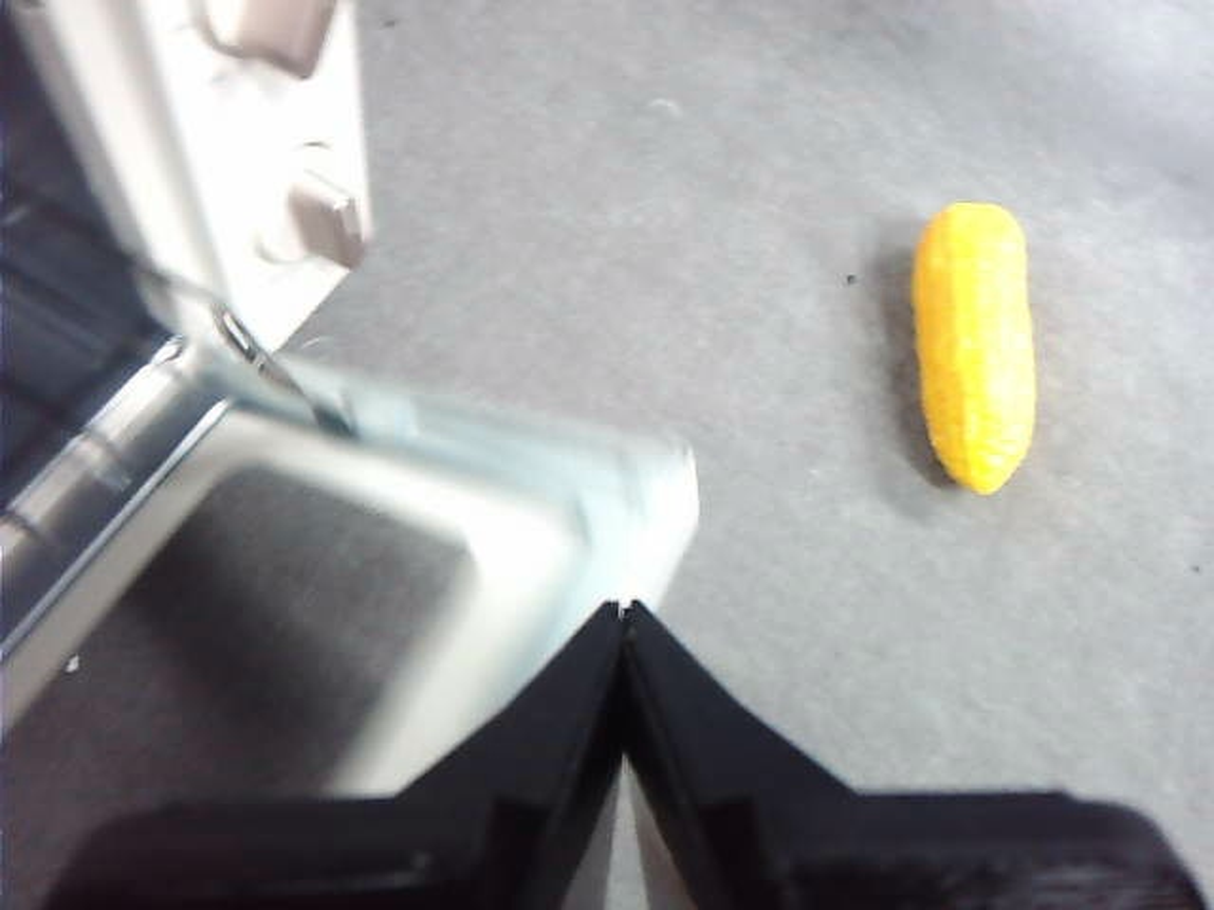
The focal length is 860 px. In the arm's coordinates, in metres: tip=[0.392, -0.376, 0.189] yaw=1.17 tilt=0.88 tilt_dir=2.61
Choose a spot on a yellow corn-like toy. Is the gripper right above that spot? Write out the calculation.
Yellow corn-like toy: pixel (972, 340)
Spot straight below the gripper: (549, 813)
Gap right in the image ≈ 0.158 m
Gap up in the image ≈ 0.170 m
Image right, in the arm's axes = (cos(yaw), sin(yaw)) = (cos(1.17), sin(1.17)) = (0.390, 0.921)
Image up, in the arm's axes = (-sin(yaw), cos(yaw)) = (-0.921, 0.390)
Move = gap right × image right + gap up × image up = 0.158 × (0.390, 0.921) + 0.170 × (-0.921, 0.390) = (-0.095, 0.212) m
Target = tip + move = (0.392, -0.376) + (-0.095, 0.212) = (0.297, -0.164) m
Distance to move = √((-0.095)² + 0.212²) = 0.232 m
Lined up (within 0.02 m)? 0.232 ≥ 0.02, so no
